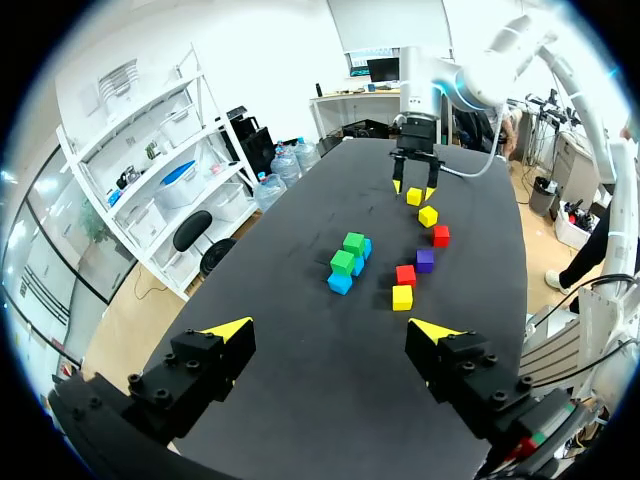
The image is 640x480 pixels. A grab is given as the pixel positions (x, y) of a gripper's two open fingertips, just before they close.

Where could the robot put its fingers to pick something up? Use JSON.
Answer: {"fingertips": [[386, 301], [416, 300]]}

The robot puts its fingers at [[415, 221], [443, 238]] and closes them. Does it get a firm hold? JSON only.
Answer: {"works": false, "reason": "slips"}

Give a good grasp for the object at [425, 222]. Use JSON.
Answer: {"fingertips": [[416, 211], [443, 227]]}

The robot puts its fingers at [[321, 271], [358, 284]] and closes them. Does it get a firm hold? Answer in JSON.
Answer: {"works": true}

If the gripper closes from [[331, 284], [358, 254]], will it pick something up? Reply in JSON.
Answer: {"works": false, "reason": "finger_hits_object"}

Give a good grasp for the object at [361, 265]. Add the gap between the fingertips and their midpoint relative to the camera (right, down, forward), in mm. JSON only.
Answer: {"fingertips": [[328, 260], [368, 264]], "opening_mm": 75, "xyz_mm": [33, 33, 373]}

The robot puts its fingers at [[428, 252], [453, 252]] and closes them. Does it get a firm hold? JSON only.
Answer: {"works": false, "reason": "misses"}

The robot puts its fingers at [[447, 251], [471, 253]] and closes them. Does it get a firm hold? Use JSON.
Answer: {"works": false, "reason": "misses"}

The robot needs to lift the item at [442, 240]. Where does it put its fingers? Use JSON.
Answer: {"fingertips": [[427, 239], [451, 240]]}

